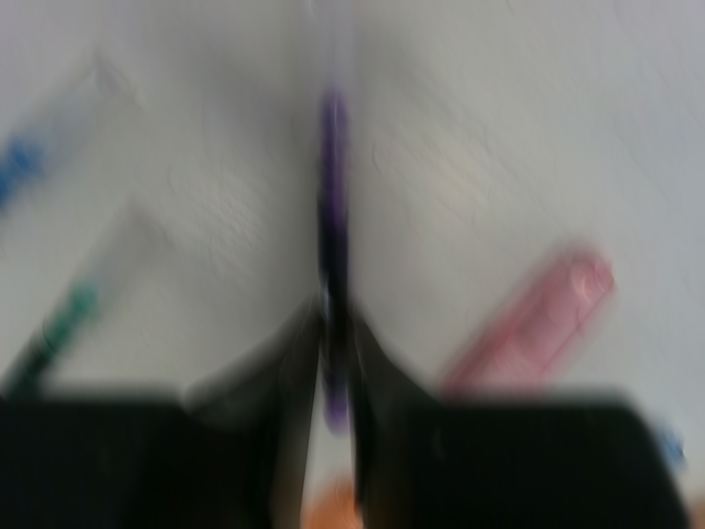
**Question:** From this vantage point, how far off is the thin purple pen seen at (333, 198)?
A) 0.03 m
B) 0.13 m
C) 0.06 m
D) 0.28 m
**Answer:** B) 0.13 m

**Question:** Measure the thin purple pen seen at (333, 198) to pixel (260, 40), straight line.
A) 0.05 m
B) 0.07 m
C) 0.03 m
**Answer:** A) 0.05 m

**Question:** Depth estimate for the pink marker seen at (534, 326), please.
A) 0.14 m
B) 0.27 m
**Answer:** A) 0.14 m

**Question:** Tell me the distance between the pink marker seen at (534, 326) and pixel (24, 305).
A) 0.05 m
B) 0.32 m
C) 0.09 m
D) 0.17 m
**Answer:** D) 0.17 m

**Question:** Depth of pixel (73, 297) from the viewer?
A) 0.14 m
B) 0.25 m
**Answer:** A) 0.14 m

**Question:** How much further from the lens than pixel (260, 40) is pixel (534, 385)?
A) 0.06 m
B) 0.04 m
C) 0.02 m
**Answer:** B) 0.04 m

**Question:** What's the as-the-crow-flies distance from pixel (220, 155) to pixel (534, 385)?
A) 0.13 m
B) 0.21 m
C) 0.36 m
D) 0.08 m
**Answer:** A) 0.13 m

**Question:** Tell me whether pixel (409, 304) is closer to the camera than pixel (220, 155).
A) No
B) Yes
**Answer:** A) No

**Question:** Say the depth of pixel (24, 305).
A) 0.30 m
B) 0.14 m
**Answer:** B) 0.14 m

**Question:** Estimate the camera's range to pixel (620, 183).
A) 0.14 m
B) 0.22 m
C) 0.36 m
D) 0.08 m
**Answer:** A) 0.14 m

